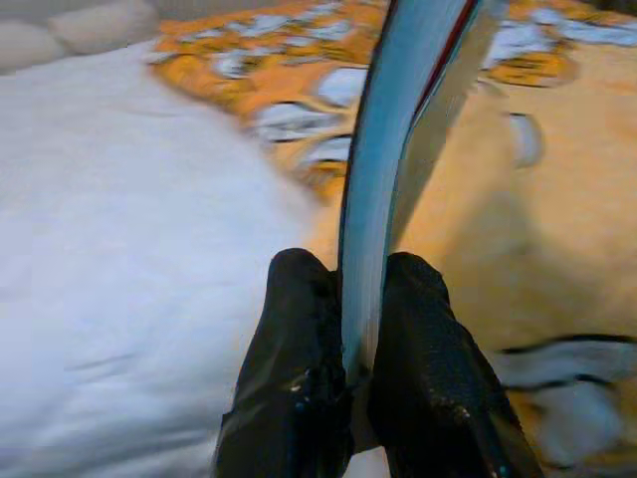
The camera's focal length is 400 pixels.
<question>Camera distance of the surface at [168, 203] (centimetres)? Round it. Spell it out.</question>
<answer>Forty-eight centimetres</answer>
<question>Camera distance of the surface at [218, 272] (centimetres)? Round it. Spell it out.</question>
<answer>Thirty-nine centimetres</answer>
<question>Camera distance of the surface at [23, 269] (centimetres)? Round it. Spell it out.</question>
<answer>Forty-two centimetres</answer>
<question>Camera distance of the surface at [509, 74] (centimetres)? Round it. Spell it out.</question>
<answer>Sixty-two centimetres</answer>
